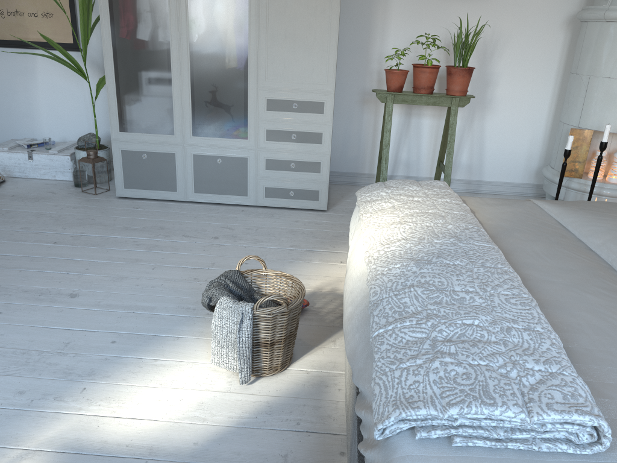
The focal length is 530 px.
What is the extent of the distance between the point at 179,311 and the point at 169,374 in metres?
0.44

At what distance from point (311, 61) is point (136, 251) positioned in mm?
1522

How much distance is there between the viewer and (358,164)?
4204 mm

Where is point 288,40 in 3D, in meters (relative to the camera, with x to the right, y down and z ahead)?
(-0.12, -1.20, 3.19)

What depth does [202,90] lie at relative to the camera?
582cm

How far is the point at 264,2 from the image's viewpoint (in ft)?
10.2

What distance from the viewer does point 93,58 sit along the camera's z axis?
4018 millimetres

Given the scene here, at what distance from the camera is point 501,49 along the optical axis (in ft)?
12.6

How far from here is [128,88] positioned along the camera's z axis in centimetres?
598

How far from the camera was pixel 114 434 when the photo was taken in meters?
1.60

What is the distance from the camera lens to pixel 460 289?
1261mm

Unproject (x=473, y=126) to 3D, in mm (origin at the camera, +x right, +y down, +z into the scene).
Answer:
(1246, -869, 4040)

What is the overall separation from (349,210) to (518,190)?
1468mm

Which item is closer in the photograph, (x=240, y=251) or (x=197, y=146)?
(x=240, y=251)

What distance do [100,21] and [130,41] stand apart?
9.52 ft

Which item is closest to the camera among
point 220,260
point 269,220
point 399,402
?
point 399,402

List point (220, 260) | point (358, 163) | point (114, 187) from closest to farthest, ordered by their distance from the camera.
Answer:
point (220, 260) < point (114, 187) < point (358, 163)

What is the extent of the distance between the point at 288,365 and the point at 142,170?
211 centimetres

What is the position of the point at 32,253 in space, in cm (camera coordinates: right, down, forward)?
(-143, 6, 276)

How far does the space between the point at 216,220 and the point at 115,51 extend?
3.84m

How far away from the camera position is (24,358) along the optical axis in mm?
1931

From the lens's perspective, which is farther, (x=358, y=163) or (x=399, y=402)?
(x=358, y=163)

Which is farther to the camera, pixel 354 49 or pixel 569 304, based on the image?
pixel 354 49
